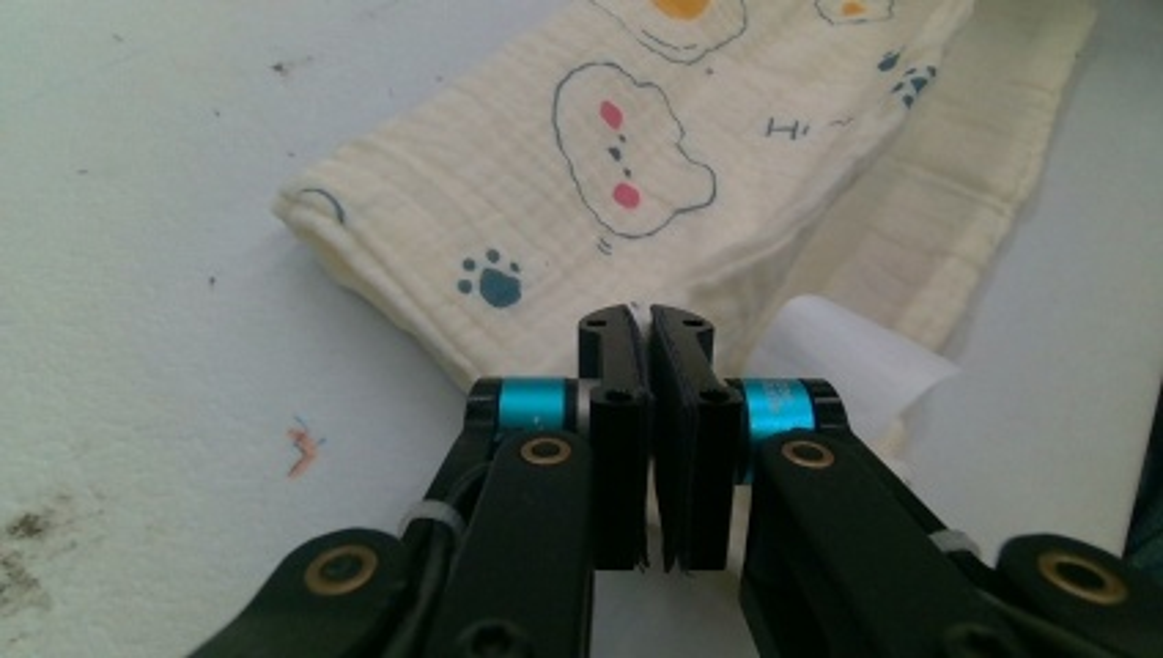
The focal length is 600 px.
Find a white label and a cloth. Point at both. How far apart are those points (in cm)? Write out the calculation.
White label: at (837, 341), depth ≈ 14.1 cm
Cloth: at (618, 152), depth ≈ 17.8 cm
Gap across the image ≈ 7.5 cm
Depth gap = 17.8 - 14.1 = 3.7 cm
Straight-line distance = sqrt(gap across the image^2 + depth gap^2) = sqrt(7.5^2 + 3.7^2) = 8.4 cm
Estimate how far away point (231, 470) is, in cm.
12.4
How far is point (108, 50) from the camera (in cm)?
19.6
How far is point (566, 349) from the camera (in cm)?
13.3
